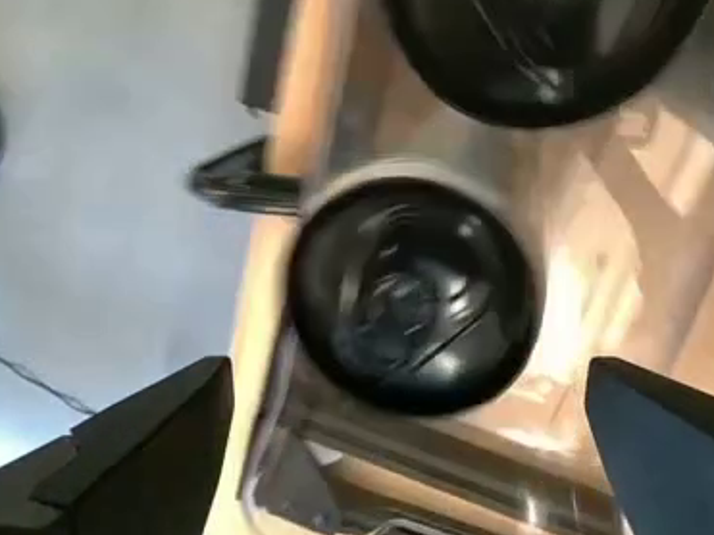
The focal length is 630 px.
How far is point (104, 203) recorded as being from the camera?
1.333 meters

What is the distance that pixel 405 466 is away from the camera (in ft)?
1.060

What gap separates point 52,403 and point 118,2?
1.015 metres

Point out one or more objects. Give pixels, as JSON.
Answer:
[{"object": "soda can", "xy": [412, 293]}]

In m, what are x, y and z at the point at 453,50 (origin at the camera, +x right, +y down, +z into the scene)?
(0.016, -0.036, 0.105)

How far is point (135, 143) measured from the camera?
49.63 inches

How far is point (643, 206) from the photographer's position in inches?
10.09

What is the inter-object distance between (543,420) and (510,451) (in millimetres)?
26

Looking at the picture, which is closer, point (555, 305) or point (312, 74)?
point (312, 74)

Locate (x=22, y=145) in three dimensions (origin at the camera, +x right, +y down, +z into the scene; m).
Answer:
(-0.718, -0.262, 1.341)

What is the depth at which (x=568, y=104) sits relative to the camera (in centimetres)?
10.3

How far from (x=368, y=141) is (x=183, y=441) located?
20.8 centimetres

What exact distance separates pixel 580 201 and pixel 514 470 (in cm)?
14.3

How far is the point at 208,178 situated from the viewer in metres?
0.274

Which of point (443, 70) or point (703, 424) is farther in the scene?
point (443, 70)

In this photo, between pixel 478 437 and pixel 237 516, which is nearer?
pixel 478 437

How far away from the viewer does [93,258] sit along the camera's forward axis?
4.581ft

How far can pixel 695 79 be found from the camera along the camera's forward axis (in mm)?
232
